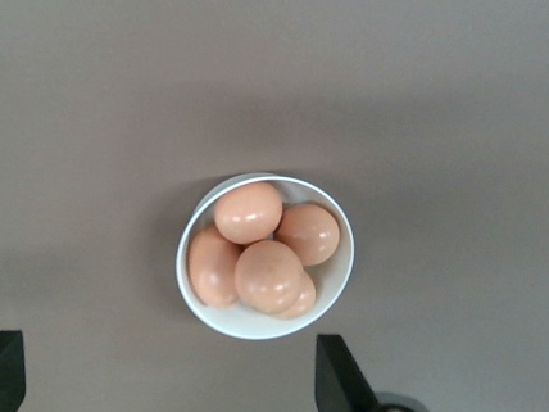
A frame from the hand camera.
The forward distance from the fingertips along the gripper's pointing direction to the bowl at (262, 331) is 0.173m.
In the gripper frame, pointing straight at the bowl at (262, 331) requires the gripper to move down.
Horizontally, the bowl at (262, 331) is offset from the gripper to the right.
